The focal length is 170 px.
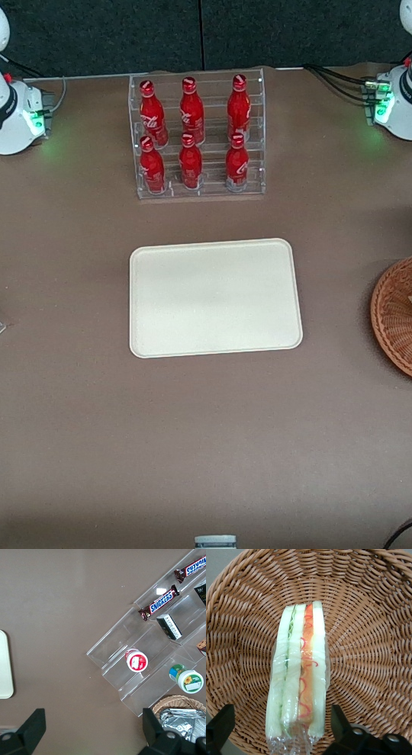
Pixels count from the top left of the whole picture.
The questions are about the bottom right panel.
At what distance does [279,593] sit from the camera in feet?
0.721

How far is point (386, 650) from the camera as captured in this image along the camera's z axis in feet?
0.744

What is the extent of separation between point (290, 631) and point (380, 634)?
0.127 m

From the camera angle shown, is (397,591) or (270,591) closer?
(397,591)

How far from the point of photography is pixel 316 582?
218 mm

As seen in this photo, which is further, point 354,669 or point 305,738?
point 354,669

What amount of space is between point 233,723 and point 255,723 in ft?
0.319

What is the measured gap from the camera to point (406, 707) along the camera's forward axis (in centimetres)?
21.1

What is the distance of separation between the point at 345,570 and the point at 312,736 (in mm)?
185

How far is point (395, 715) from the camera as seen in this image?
218 millimetres

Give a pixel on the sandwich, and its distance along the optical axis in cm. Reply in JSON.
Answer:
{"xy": [299, 673], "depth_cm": 14.1}

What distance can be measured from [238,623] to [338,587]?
142 mm

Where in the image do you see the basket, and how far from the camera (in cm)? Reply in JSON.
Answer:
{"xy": [372, 656], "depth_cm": 22.4}

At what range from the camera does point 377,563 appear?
0.181 meters

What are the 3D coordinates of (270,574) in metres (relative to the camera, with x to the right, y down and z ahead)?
(-0.047, -0.095, 0.200)

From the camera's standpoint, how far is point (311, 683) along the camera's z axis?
0.455 feet

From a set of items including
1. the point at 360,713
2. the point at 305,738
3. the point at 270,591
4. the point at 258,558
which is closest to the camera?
the point at 305,738

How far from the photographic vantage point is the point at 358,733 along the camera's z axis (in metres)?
0.104

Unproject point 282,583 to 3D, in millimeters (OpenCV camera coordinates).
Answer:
(-35, -90, 216)
